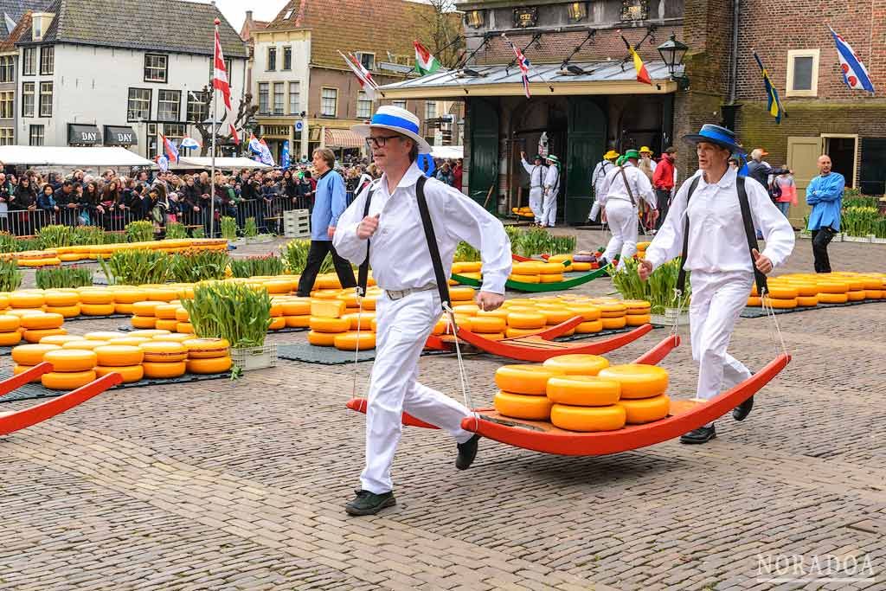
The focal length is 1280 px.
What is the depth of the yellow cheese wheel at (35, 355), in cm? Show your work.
Edges: (11, 350), (60, 348)
Real span ~ 39.6 cm
Span in pixels = sqrt((60 - 11)**2 + (350 - 348)**2) = 49 px
Depth = focal length * real span / span in pixels = 1280 * 39.6 / 49 = 1034.4 cm
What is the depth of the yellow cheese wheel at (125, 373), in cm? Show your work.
Edges: (96, 374), (144, 372)
Real span ~ 38.3 cm
Span in pixels = sqrt((144 - 96)**2 + (374 - 372)**2) = 48 px
Depth = focal length * real span / span in pixels = 1280 * 38.3 / 48 = 1021.3 cm
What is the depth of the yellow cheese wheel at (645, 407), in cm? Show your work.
Edges: (625, 412), (670, 405)
Real span ~ 26.5 cm
Span in pixels = sqrt((670 - 625)**2 + (412 - 405)**2) = 46 px
Depth = focal length * real span / span in pixels = 1280 * 26.5 / 46 = 737.4 cm
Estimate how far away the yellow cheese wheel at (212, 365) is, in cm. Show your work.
Edges: (186, 367), (231, 364)
Real span ~ 38.4 cm
Span in pixels = sqrt((231 - 186)**2 + (367 - 364)**2) = 45 px
Depth = focal length * real span / span in pixels = 1280 * 38.4 / 45 = 1092.3 cm
